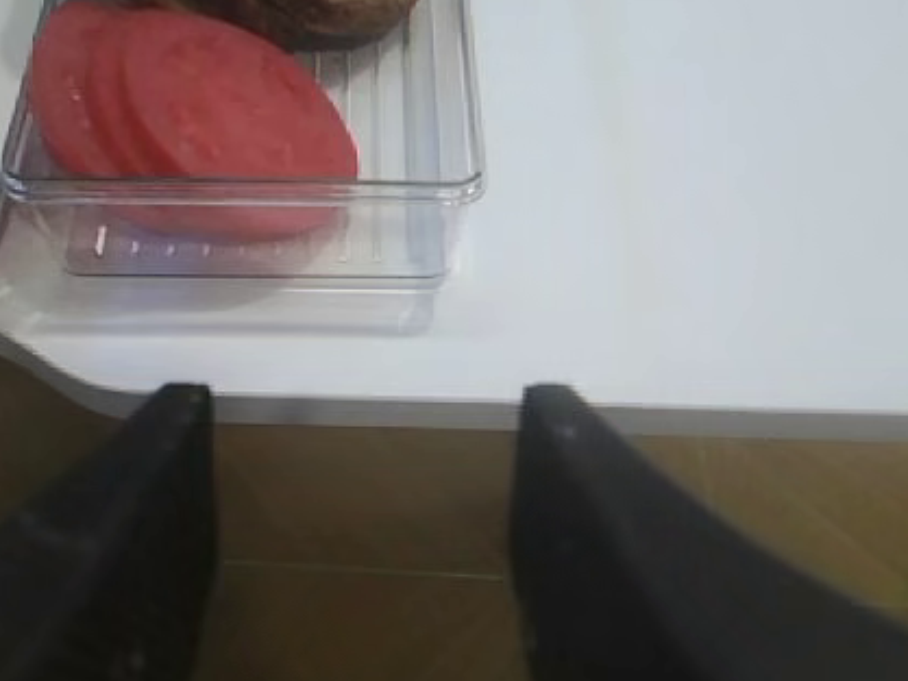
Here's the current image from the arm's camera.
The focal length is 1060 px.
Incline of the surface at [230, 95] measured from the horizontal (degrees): 35 degrees
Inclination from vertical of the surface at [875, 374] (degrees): 90 degrees
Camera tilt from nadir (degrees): 33 degrees
